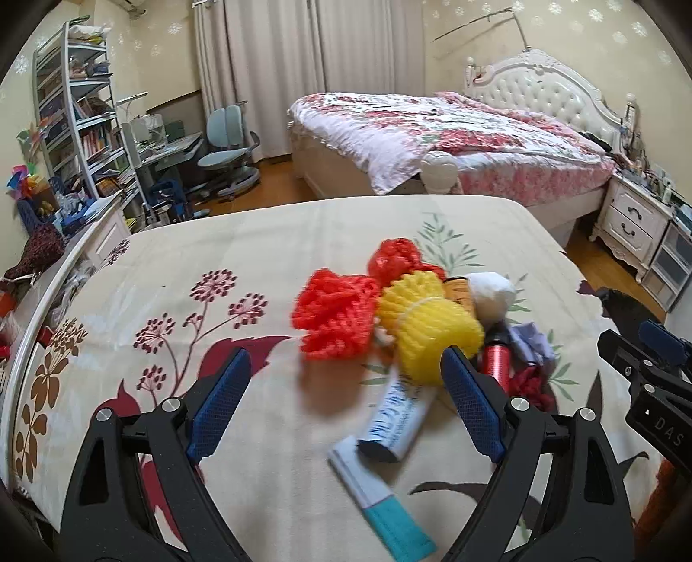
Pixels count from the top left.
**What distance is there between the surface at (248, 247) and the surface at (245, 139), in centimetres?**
242 centimetres

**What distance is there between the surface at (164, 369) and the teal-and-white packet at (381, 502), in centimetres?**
21 centimetres

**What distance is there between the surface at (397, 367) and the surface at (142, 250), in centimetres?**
44 centimetres

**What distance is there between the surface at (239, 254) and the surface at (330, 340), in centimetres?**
21 centimetres

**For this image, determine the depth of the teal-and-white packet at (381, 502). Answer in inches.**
4 inches

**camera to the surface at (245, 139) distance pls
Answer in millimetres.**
2178 millimetres

